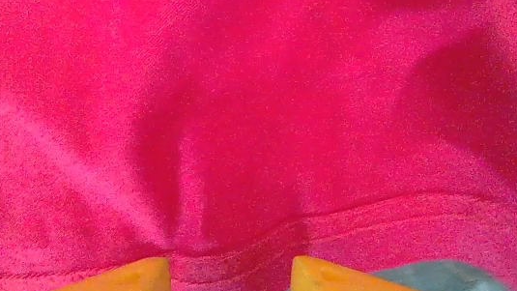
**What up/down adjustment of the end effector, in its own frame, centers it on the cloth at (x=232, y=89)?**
It's 1.5in up in the gripper's frame.

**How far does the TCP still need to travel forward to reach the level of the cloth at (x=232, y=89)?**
Around 1.0in to go.

